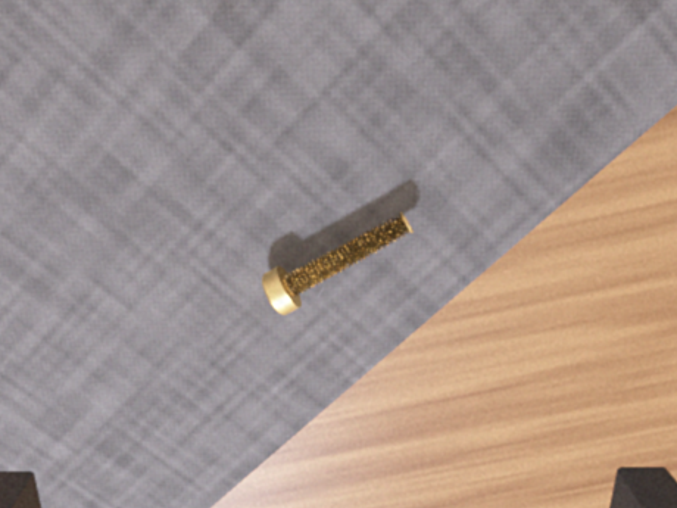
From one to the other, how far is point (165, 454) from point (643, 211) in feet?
0.63

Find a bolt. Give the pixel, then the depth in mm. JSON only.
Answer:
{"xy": [352, 251], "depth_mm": 180}

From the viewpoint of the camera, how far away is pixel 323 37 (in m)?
0.17

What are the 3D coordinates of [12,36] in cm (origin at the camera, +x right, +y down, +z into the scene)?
(-9.5, -6.3, 16.2)

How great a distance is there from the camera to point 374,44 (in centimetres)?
16.7

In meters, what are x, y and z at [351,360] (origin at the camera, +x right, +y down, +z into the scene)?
(0.004, 0.038, 0.208)

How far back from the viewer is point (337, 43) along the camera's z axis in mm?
166

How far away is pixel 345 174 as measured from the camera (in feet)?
0.60

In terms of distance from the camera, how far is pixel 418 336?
8.11 inches

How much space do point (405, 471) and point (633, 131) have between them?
0.15 m

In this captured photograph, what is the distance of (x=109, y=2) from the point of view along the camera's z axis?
0.16 m

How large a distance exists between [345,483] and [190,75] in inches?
6.40

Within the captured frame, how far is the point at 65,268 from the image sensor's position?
0.19 m

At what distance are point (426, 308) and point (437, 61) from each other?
0.08 metres

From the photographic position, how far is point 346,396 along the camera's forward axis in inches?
8.45
